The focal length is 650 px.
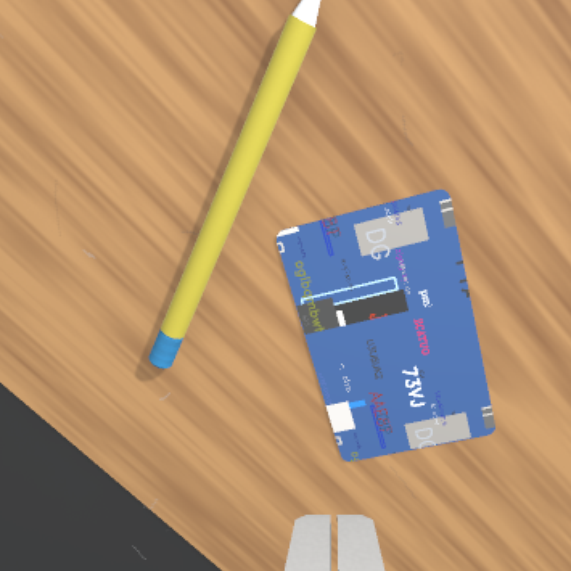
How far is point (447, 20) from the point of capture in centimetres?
17.9

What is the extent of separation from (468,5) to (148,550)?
8.62 inches

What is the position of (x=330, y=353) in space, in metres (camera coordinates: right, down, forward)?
(0.015, 0.022, 0.212)

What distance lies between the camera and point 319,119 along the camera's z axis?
190 mm

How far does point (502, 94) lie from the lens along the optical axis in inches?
7.20

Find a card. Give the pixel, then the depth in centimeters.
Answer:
[390, 325], 20.7 centimeters

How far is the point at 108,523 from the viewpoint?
0.813ft

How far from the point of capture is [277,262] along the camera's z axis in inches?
8.09

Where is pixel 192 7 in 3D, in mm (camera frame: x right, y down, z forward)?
(-25, -76, 185)

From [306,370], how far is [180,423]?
1.96 inches

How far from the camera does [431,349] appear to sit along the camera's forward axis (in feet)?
0.68

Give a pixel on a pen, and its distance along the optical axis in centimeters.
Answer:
(238, 172), 19.0 centimeters

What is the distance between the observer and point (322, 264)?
0.20m

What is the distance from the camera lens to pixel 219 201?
0.634 feet
